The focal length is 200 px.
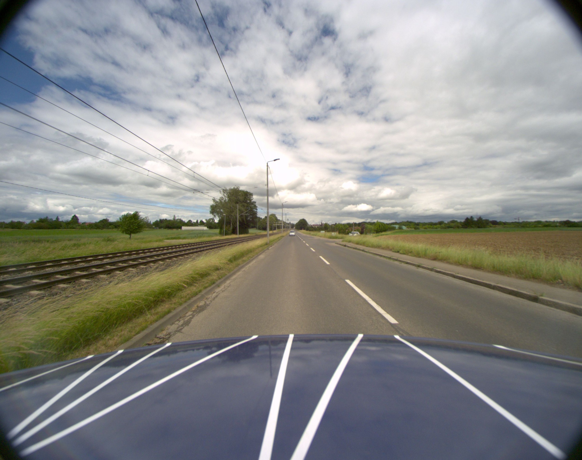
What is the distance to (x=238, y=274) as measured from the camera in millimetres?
7955

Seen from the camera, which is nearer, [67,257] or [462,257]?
[462,257]

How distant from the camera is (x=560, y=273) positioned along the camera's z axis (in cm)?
587

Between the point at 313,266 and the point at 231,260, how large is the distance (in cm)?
374

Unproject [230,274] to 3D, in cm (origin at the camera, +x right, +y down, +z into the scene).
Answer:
(-228, 154, 750)

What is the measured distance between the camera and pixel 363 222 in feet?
218

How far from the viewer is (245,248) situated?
36.9 feet

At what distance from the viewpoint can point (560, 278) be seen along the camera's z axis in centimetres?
554

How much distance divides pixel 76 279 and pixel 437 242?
139 feet

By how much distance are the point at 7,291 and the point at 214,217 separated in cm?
6444

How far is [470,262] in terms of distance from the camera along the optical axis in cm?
849

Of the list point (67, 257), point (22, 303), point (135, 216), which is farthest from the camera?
point (135, 216)

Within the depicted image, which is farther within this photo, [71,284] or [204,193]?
[204,193]

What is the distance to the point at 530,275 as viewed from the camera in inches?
241

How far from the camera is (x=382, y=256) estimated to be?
12.3 m

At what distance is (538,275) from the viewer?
6171 millimetres

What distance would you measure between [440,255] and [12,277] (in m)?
18.0

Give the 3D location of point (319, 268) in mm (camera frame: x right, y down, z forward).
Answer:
(1169, 1567, 8843)

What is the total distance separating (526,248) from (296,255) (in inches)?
1199

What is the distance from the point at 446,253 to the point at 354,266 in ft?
17.2

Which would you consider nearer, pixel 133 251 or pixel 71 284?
pixel 71 284

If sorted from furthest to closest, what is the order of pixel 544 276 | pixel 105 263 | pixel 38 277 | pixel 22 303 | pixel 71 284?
pixel 105 263
pixel 38 277
pixel 71 284
pixel 544 276
pixel 22 303

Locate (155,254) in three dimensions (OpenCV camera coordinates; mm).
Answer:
(-9638, 1548, 14422)
